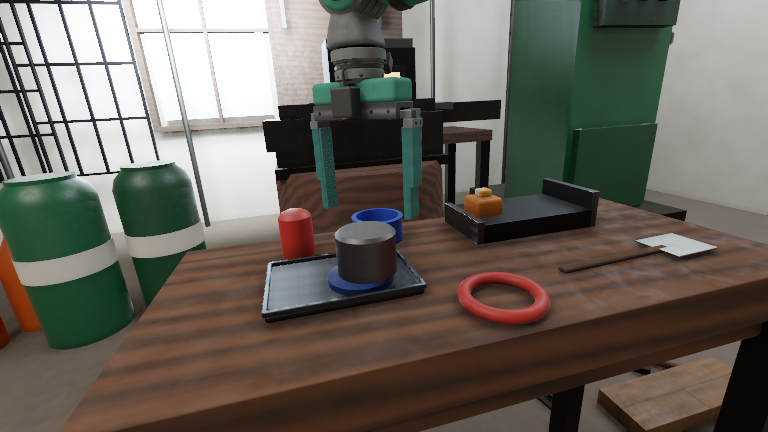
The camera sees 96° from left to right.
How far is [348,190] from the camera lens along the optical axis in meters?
1.161

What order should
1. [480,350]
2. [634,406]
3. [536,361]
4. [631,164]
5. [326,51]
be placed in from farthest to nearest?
[631,164], [326,51], [634,406], [536,361], [480,350]

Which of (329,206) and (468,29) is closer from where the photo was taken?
(329,206)

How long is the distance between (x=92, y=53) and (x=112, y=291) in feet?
8.069

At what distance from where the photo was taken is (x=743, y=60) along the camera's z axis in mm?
3045

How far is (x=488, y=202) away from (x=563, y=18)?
2401 millimetres

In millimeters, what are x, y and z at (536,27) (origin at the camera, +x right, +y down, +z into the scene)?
(1168, -1443, 2655)

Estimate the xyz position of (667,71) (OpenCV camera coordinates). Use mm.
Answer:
(2990, -1524, 3658)

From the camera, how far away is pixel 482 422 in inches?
48.12

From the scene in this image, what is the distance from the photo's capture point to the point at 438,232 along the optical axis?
0.732 meters

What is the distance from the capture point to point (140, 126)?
3279 millimetres

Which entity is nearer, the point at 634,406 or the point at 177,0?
the point at 634,406

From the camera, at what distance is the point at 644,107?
259.9 centimetres

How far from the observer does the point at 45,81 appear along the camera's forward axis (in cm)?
300.7

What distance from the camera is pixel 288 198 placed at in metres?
1.278

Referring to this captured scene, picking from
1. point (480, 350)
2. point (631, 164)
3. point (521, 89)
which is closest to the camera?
point (480, 350)

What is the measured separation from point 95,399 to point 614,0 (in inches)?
116.78

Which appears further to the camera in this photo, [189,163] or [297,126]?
[189,163]

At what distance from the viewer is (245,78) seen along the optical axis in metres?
3.351

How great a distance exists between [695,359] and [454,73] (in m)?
3.340

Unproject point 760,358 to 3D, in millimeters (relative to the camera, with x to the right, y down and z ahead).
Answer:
(635, 240, 585)

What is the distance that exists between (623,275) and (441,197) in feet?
3.027

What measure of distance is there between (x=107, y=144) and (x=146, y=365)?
3788 millimetres
